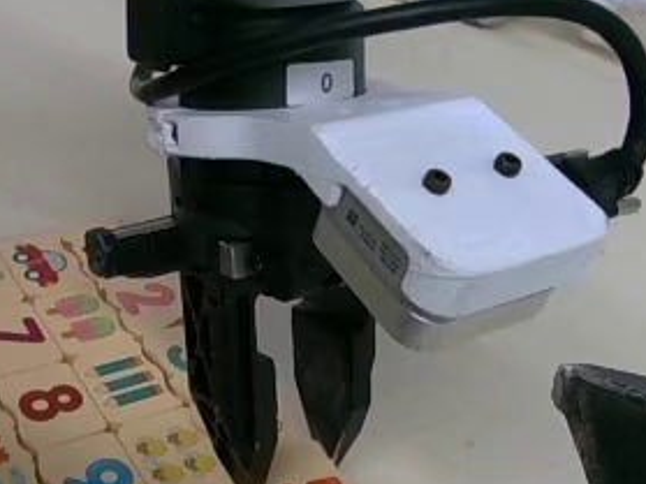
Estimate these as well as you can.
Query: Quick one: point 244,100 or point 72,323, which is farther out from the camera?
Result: point 72,323
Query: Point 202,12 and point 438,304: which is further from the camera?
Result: point 202,12
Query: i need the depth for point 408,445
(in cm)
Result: 31.0
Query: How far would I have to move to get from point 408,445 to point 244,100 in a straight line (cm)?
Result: 14.5
